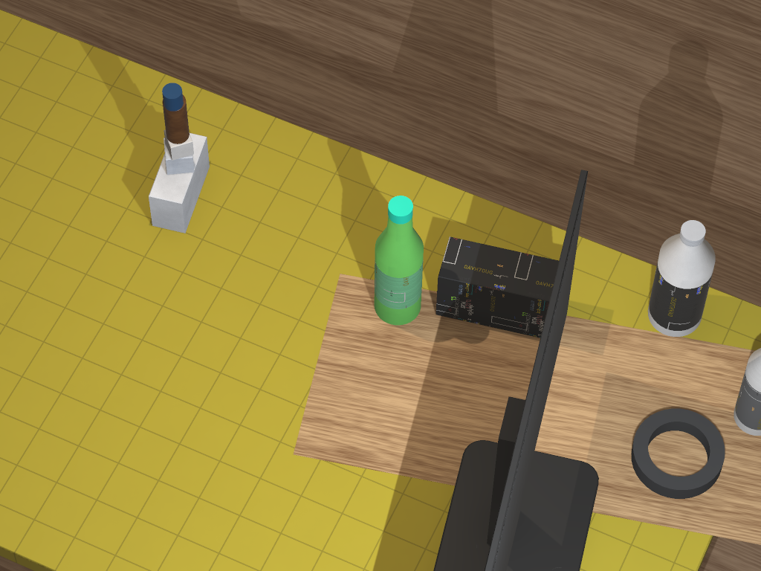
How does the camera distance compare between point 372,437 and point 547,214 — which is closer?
point 372,437

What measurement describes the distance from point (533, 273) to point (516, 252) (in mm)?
38

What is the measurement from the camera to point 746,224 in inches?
158.39

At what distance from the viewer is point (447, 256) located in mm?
3007

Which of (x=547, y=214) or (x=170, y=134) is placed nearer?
(x=170, y=134)

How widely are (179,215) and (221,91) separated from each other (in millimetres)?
1086

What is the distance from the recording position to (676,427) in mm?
2981

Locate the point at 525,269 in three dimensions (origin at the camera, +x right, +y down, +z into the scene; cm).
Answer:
(18.0, -2.0, 299.8)

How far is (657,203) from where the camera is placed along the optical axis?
4044 mm

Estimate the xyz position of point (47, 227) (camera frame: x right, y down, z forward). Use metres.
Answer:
(-0.435, -0.076, 3.136)

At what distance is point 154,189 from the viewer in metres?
3.082

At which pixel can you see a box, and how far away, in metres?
(495, 287), 2.984 metres

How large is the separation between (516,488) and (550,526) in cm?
34.3

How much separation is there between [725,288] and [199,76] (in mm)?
979

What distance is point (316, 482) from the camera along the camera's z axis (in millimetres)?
2947

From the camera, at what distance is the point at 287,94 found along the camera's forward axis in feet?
13.630

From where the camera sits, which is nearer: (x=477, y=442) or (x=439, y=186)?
(x=477, y=442)

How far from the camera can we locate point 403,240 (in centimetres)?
291.9
